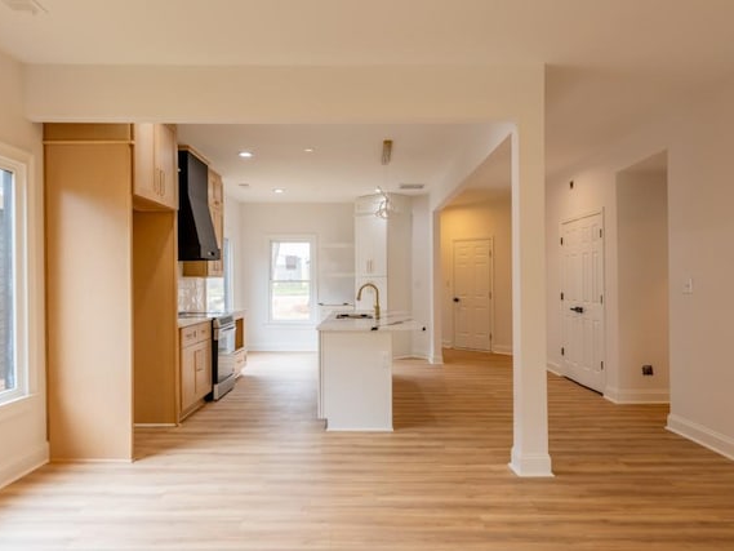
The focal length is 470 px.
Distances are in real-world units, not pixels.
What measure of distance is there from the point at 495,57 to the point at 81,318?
3.40 metres

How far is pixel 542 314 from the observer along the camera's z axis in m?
3.16

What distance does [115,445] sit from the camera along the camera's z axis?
3.38 m

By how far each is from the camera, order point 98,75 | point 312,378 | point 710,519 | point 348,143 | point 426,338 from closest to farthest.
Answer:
point 710,519
point 98,75
point 348,143
point 312,378
point 426,338

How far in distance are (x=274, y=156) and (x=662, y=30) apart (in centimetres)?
383

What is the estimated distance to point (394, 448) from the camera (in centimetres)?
366

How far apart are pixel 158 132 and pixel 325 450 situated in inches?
116

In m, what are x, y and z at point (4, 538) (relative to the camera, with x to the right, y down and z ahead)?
(-1.85, 1.34, 2.37)

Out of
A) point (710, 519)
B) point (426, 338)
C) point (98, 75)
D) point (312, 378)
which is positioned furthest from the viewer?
point (426, 338)

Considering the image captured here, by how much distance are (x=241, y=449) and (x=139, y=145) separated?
97.0 inches

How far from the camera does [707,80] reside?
3478 millimetres

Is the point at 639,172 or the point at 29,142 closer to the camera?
the point at 29,142

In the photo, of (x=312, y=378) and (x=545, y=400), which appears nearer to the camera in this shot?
(x=545, y=400)

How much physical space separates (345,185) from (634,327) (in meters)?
4.21

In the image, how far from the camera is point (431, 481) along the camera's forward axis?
120 inches

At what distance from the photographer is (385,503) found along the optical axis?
2737 mm

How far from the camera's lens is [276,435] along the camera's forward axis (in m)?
3.97

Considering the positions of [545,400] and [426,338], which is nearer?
[545,400]

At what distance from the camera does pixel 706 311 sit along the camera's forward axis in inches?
146

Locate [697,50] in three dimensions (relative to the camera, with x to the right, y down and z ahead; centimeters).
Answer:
(211, -143, 302)

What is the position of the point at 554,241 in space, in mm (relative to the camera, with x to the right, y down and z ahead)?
(2559, -459, 6443)

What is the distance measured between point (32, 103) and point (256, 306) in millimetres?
5761

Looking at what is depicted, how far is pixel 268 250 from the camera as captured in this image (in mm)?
8631
